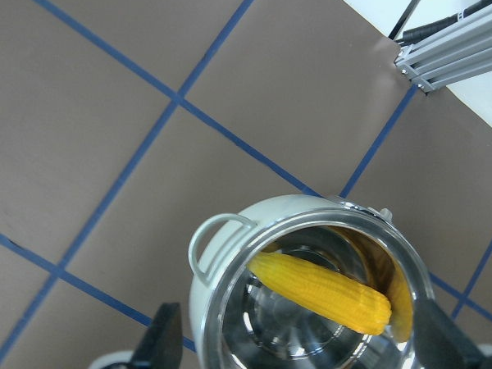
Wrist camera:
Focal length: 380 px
Q: gripper pushed 0.1 m where it points... still short of the aluminium frame post seen at <458, 49>? Yes or no?
A: Yes.
Q: How much left-right adjustment before the fingers are lined up with the aluminium frame post seen at <458, 49>?
A: 0.206 m to the right.
Q: In the end effector's frame, what's the up/down move from the current aim to the aluminium frame post seen at <458, 49>?
A: 0.168 m up.
